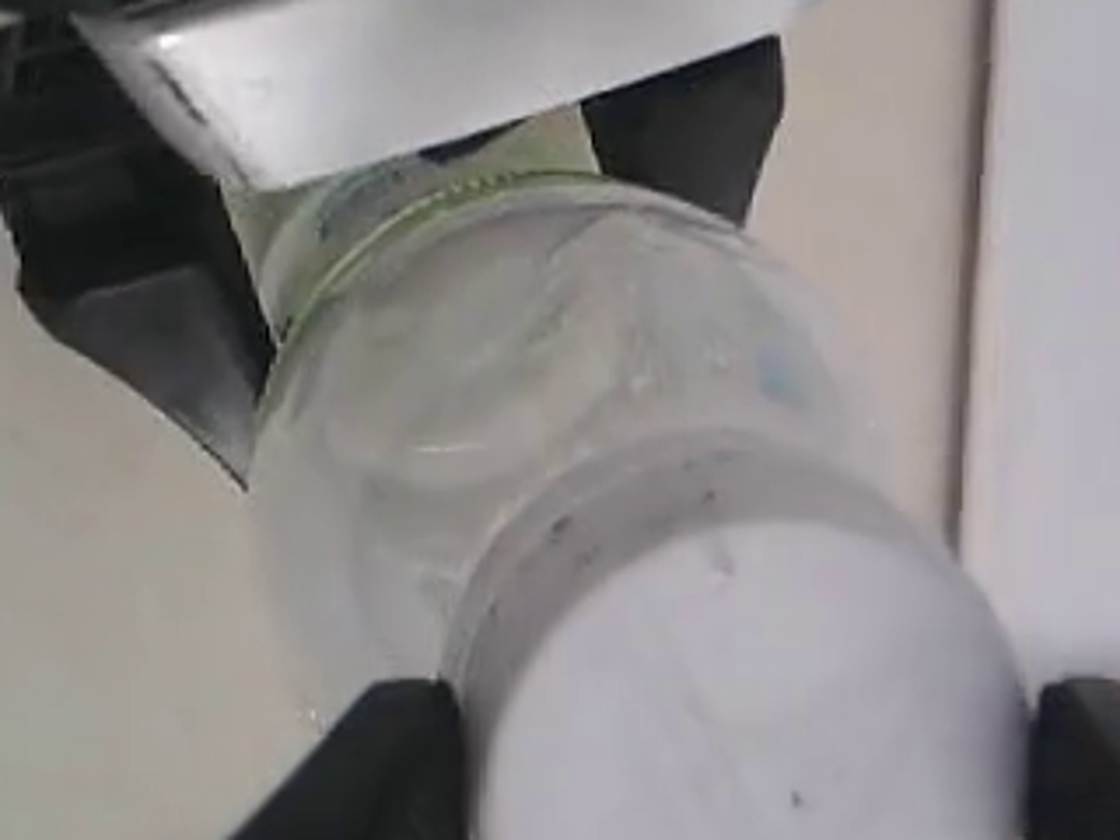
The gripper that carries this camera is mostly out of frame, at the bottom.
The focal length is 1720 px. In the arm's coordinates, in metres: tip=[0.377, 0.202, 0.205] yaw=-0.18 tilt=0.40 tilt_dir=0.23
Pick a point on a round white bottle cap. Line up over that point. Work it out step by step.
Round white bottle cap: pixel (743, 785)
Spot straight below the gripper: (288, 278)
Gap right in the image ≈ -0.008 m, after correcting for the viewing angle (in raw pixels, the point is right of the landing spot)
Gap up in the image ≈ 0.012 m, after correcting for the viewing angle (in raw pixels, the point is below the landing spot)
Image right, in the arm's axes = (cos(yaw), sin(yaw)) = (cos(-0.18), sin(-0.18)) = (0.984, -0.179)
Image up, in the arm's axes = (-sin(yaw), cos(yaw)) = (0.179, 0.984)
Move = gap right × image right + gap up × image up = -0.008 × (0.984, -0.179) + 0.012 × (0.179, 0.984) = (-0.006, 0.013) m
Target = tip + move = (0.377, 0.202) + (-0.006, 0.013) = (0.371, 0.215) m
Length of the move = √((-0.006)² + 0.013²) = 0.014 m
Already lined up (within 0.02 m)? 0.014 < 0.02, so yes
